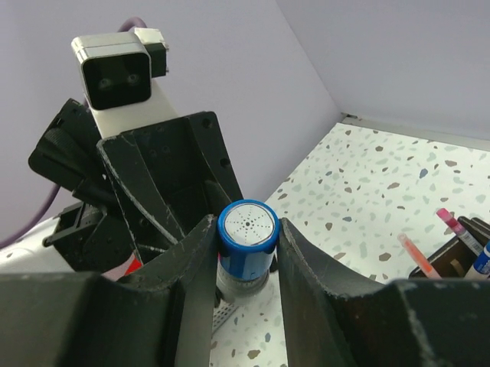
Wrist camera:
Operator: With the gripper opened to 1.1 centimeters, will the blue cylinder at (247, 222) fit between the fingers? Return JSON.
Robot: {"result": false}
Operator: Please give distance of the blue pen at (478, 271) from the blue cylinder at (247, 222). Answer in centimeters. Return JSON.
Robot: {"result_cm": 26.5}
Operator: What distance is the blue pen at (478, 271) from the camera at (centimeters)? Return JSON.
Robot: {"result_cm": 27.5}
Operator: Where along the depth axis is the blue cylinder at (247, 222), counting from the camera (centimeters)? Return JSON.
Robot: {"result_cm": 13.0}
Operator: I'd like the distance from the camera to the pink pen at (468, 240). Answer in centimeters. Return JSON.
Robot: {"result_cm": 28.4}
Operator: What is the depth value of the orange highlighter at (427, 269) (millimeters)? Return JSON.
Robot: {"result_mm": 280}
